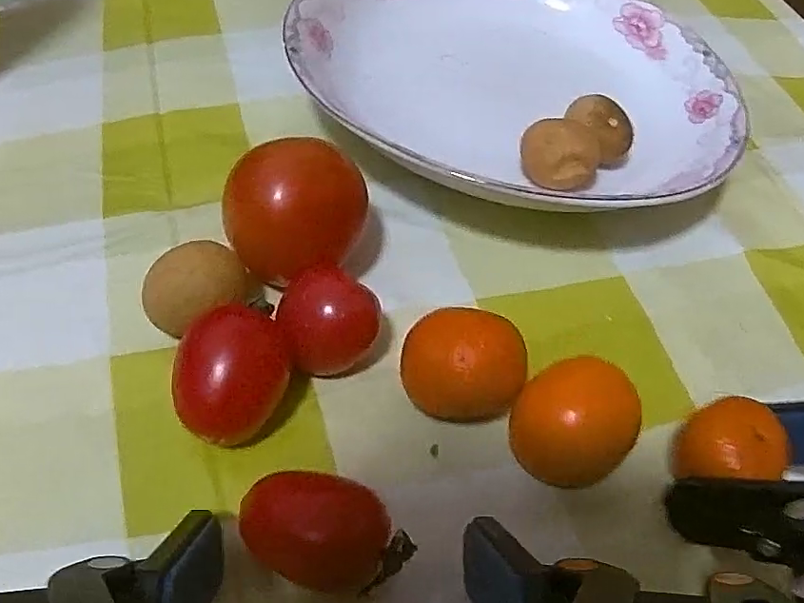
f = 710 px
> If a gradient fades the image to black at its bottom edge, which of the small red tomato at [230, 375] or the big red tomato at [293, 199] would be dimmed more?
The small red tomato
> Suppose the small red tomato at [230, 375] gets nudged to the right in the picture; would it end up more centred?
Yes
